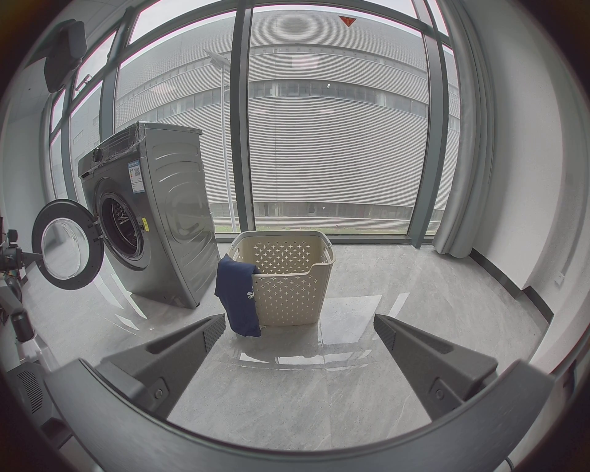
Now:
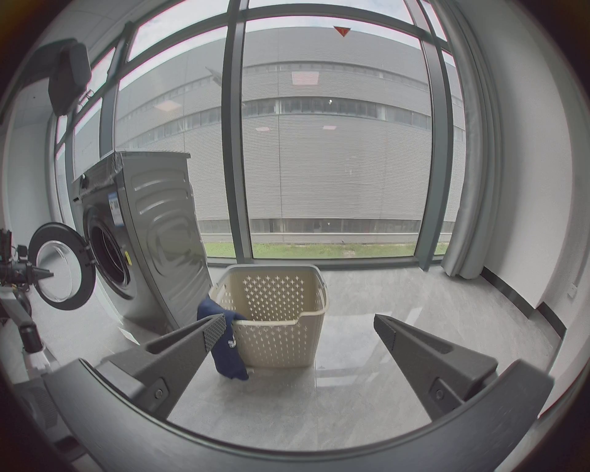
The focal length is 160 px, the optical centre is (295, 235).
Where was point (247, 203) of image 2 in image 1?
[251, 183]
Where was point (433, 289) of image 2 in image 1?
[424, 264]
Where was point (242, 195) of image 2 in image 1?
[247, 172]
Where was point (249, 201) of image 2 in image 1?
[253, 178]
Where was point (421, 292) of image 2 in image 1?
[413, 266]
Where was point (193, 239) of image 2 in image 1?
[204, 210]
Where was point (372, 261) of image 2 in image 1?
[368, 237]
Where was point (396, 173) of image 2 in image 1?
[392, 155]
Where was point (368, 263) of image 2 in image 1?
[364, 239]
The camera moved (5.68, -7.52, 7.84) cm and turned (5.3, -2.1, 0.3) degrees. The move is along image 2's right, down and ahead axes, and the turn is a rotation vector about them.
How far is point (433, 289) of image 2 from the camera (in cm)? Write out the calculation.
In image 1: (424, 264)
Lens distortion: too large to triangulate
Depth by eye ~ 88.9 cm
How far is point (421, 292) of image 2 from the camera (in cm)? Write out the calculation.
In image 1: (413, 266)
Lens distortion: too large to triangulate
Depth by eye ~ 88.2 cm
